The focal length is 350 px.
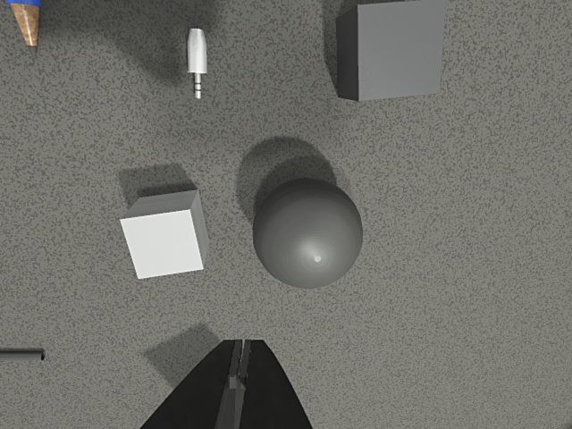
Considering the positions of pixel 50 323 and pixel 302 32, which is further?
pixel 50 323

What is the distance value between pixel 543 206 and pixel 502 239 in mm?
38

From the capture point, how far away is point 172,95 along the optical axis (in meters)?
0.210

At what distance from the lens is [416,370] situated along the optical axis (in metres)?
0.311

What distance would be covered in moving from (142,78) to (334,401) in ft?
0.977

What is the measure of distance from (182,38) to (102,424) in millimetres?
307

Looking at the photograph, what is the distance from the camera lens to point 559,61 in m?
0.227

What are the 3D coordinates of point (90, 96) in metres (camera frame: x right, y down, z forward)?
(-0.114, -0.069, 0.205)

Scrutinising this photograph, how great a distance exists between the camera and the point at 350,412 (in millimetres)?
321

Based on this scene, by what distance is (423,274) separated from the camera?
27.5cm

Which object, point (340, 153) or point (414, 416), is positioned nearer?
point (340, 153)

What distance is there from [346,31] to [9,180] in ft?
0.716

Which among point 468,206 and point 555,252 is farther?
point 555,252

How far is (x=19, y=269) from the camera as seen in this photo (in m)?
0.238

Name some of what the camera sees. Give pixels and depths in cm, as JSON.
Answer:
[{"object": "cube", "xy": [166, 233], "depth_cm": 20.0}, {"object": "ball", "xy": [307, 233], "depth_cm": 18.1}, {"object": "plug", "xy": [197, 57], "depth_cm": 19.4}]

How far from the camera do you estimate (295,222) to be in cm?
18.3

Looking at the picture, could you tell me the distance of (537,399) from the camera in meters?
0.343

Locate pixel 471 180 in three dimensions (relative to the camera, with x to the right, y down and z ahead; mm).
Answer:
(132, -24, 251)
